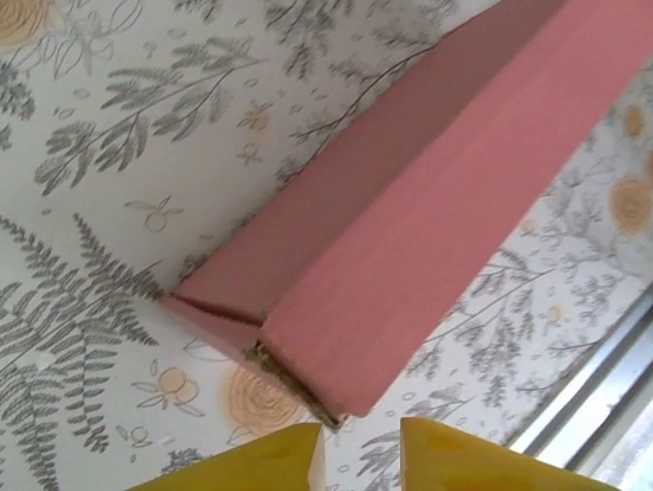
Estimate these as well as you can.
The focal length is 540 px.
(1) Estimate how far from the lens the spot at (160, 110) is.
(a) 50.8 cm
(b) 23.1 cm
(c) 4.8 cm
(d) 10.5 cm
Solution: (b) 23.1 cm
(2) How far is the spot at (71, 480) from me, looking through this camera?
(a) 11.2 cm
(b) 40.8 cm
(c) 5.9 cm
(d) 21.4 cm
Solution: (d) 21.4 cm
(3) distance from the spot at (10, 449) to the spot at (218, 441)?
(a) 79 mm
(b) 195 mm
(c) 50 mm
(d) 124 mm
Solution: (a) 79 mm
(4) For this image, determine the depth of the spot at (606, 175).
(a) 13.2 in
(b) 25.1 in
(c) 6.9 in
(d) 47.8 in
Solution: (a) 13.2 in
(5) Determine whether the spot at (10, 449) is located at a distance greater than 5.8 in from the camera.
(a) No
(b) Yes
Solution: (b) Yes
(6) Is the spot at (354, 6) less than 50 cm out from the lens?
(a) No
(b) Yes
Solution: (b) Yes
